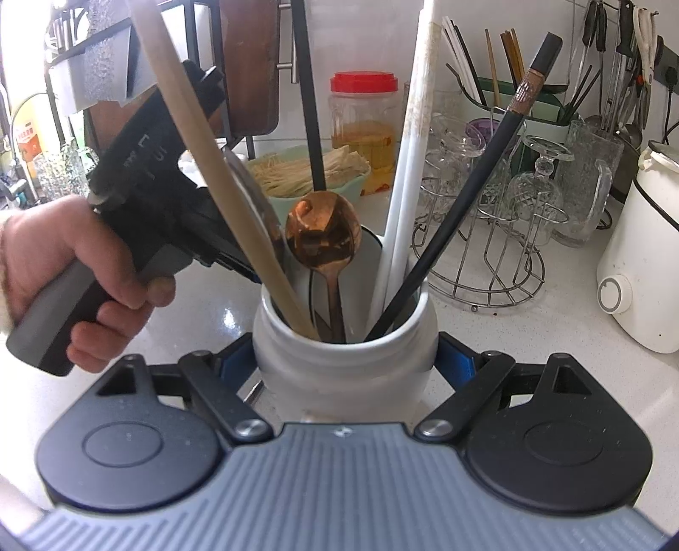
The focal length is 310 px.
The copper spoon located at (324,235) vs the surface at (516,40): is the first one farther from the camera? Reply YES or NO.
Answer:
NO
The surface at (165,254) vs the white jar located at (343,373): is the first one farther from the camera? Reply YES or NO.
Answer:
YES
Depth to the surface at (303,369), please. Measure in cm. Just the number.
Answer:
9.0
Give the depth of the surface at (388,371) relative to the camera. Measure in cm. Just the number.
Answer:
9.2
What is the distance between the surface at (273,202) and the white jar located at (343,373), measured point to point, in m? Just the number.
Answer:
0.248
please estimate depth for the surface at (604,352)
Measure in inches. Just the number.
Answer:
8.7
